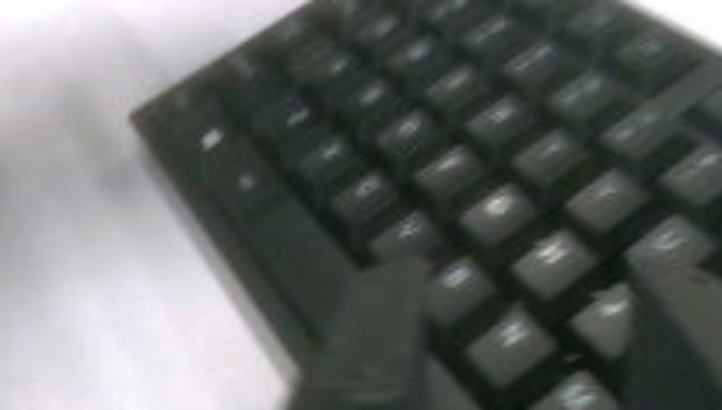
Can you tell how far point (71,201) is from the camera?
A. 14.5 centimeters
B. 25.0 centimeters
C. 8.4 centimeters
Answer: B. 25.0 centimeters
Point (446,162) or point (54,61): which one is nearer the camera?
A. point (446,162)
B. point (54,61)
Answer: A. point (446,162)
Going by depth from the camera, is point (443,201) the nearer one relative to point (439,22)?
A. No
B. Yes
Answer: B. Yes
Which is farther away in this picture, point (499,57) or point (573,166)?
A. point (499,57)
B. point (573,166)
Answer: A. point (499,57)
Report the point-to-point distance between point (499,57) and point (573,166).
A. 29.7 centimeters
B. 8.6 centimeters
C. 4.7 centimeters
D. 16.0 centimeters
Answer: C. 4.7 centimeters
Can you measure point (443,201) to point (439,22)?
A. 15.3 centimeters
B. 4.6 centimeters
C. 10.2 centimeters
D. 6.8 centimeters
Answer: D. 6.8 centimeters
